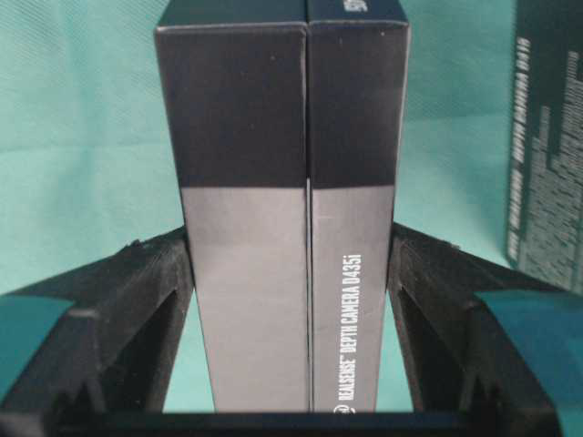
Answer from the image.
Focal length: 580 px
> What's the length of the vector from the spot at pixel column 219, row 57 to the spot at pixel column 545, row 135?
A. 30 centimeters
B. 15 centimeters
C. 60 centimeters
B.
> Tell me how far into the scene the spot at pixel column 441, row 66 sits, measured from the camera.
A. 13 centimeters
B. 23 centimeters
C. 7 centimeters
B.
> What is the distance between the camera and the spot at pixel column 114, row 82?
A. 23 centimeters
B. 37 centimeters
A.
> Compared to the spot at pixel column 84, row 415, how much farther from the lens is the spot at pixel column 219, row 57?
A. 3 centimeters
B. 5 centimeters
A.
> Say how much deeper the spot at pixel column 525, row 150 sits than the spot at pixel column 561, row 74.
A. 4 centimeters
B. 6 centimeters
A.
